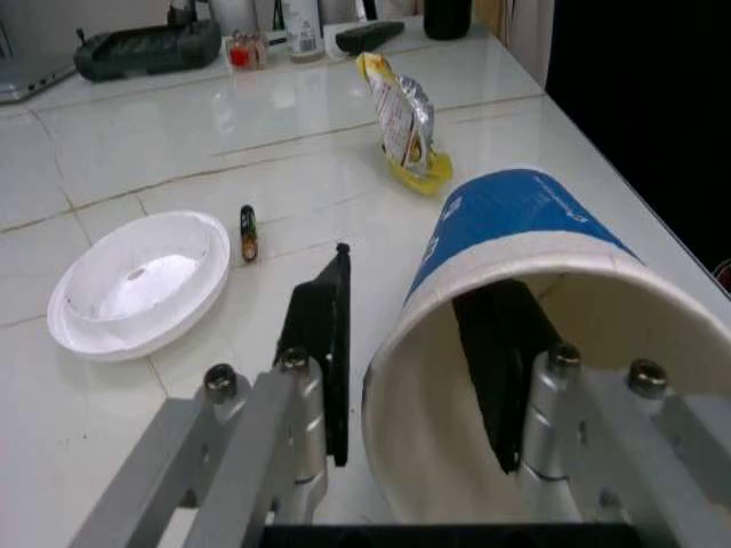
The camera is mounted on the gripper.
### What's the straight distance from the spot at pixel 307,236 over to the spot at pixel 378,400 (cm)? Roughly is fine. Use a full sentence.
The spot at pixel 307,236 and the spot at pixel 378,400 are 16 centimetres apart.

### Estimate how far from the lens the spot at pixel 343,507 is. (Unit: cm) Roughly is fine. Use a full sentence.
The estimated depth of the spot at pixel 343,507 from the camera is 13 centimetres.

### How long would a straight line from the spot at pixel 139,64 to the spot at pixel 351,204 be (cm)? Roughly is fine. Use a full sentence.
The spot at pixel 139,64 and the spot at pixel 351,204 are 47 centimetres apart.

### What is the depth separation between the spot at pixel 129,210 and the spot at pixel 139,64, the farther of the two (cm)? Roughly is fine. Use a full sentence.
How much farther the spot at pixel 139,64 is than the spot at pixel 129,210 from the camera: 26 centimetres.

